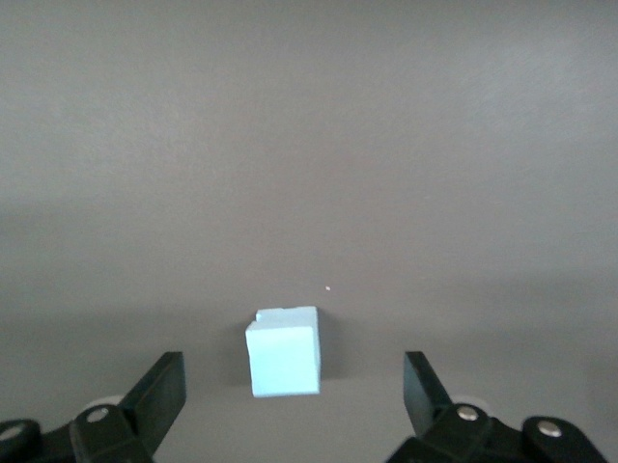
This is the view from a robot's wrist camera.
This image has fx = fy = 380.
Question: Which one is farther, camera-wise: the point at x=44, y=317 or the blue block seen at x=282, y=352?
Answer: the point at x=44, y=317

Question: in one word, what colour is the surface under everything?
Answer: grey

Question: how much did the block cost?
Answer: i can't tell what the block cost from a photo.

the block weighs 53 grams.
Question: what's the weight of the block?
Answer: the block weighs 53 grams.

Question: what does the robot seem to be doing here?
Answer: it looks like the gripper is lining up to pick up a light blue block.

